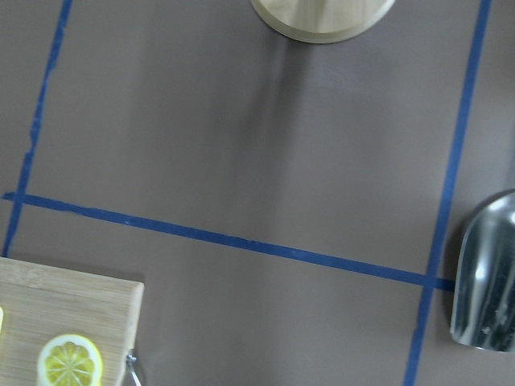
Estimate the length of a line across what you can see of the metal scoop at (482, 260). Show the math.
Actual size ≈ 12.7 cm
Edge pixels: (482, 204), (482, 348)
Size in pixels = 348 − 204 = 144 px
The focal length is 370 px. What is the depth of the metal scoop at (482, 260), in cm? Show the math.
Distance from the camera = focal length × actual size ÷ size in pixels = 370 × 12.7 ÷ 144 = 32.6 cm
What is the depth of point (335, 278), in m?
0.346
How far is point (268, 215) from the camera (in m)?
0.352
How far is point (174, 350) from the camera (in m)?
0.352
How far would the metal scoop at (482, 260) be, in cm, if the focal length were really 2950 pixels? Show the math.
Distance from the camera = focal length × actual size ÷ size in pixels = 2950 × 12.7 ÷ 144 = 260.2 cm
